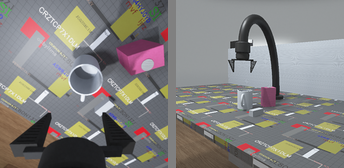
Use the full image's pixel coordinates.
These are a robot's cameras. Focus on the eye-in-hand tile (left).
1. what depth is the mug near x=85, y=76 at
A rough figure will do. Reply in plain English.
The mug near x=85, y=76 sits 32 cm from the camera.
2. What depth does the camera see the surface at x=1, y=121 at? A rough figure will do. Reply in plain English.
From the lens, the surface at x=1, y=121 is about 157 cm away.
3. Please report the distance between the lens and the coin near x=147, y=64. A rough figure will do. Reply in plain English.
In this image, the depth of the coin near x=147, y=64 is roughly 21 cm.
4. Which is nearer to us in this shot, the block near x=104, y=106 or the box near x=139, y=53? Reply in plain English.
Depth-wise, of the block near x=104, y=106 and the box near x=139, y=53, the nearer is the box.
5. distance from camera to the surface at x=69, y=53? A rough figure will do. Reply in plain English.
The depth at the surface at x=69, y=53 is 30 cm.
